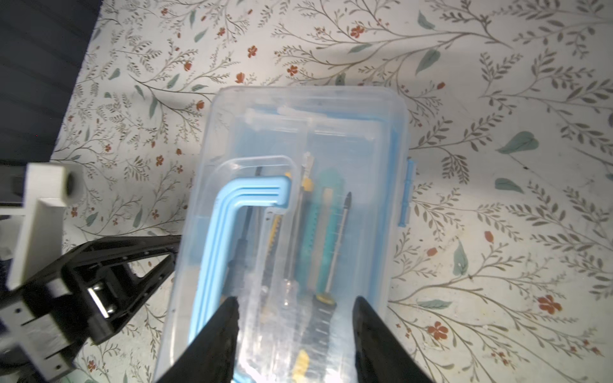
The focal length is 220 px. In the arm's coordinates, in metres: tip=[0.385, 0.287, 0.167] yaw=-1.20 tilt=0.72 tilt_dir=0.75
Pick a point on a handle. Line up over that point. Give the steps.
Handle: at (238, 199)
Going straight down, the gripper lands at: (336, 261)
Gap right in the image ≈ -0.047 m
Gap up in the image ≈ 0.050 m
Image right, in the arm's axes = (cos(yaw), sin(yaw)) = (cos(-1.20), sin(-1.20)) = (0.362, -0.932)
Image up, in the arm's axes = (-sin(yaw), cos(yaw)) = (0.932, 0.362)
Move = gap right × image right + gap up × image up = -0.047 × (0.362, -0.932) + 0.050 × (0.932, 0.362) = (0.030, 0.062) m
New position = tip + move = (0.385, 0.287) + (0.030, 0.062) = (0.415, 0.349) m
Length of the move = √(0.030² + 0.062²) = 0.069 m
Already lined up (within 0.02 m)? 0.069 ≥ 0.02, so no
